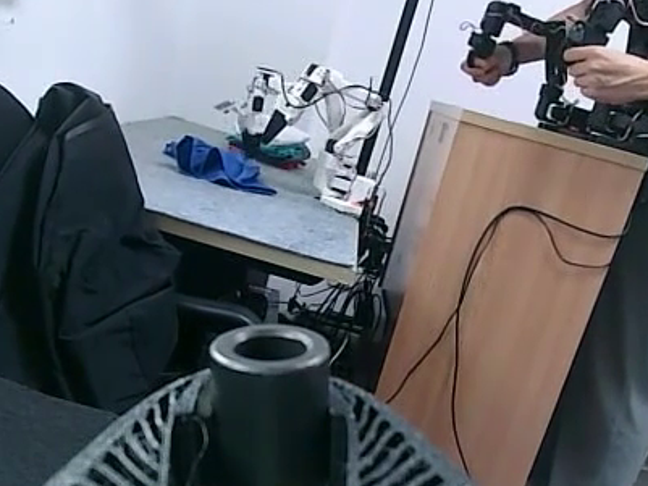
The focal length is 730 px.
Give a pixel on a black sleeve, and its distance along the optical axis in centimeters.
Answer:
(269, 438), 11.6 centimeters

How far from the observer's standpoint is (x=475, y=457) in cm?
115.9

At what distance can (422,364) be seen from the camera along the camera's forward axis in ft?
3.69

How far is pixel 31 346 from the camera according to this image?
744 mm

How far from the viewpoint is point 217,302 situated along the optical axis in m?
0.94

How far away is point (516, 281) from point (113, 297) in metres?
0.58

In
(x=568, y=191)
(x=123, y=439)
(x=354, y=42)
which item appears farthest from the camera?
(x=354, y=42)

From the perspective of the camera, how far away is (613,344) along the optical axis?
1.17 metres

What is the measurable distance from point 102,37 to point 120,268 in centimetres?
81.1

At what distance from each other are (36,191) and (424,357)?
25.14 inches

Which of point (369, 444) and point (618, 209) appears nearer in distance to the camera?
point (369, 444)

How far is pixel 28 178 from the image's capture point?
0.72 m

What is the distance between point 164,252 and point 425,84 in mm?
1216

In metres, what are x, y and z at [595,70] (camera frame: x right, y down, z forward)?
(0.318, -0.203, 0.887)

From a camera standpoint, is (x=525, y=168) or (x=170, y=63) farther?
(x=170, y=63)

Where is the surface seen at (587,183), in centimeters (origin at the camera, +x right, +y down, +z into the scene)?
(35.9, -8.1, 102.5)

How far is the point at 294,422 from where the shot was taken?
11.7 cm

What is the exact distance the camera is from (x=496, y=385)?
1.12m
